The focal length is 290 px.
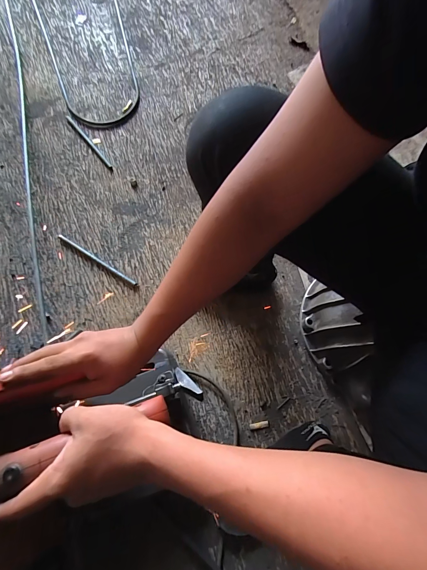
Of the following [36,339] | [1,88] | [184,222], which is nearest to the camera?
[36,339]

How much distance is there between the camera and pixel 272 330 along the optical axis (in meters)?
0.704

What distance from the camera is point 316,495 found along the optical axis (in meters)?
0.193

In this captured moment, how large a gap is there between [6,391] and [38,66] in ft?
3.870

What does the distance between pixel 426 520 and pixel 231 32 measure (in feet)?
4.483

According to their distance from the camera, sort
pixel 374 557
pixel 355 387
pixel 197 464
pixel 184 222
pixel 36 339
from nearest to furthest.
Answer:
pixel 374 557 → pixel 197 464 → pixel 355 387 → pixel 36 339 → pixel 184 222

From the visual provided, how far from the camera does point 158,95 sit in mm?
944

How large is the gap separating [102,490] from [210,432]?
41.0cm

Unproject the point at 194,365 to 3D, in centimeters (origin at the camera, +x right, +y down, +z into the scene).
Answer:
(-4.4, 18.6, 67.3)

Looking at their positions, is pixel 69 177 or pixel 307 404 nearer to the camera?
pixel 307 404

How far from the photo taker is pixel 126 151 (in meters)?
0.866

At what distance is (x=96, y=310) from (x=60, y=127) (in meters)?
0.607

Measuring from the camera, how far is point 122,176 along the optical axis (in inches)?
33.13

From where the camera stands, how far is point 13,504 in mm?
248

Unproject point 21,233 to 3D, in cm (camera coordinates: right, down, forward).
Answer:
(-51.4, -13.7, 78.0)

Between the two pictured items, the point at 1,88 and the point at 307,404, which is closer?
the point at 307,404

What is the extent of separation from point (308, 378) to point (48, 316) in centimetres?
63.7

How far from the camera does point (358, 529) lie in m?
0.175

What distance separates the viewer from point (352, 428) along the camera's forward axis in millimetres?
632

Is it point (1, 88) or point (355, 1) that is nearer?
point (355, 1)

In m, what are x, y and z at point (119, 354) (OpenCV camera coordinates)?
(-0.112, 0.083, 0.348)

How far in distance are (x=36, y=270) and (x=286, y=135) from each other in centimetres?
73.2

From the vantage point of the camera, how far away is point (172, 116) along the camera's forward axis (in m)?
0.913
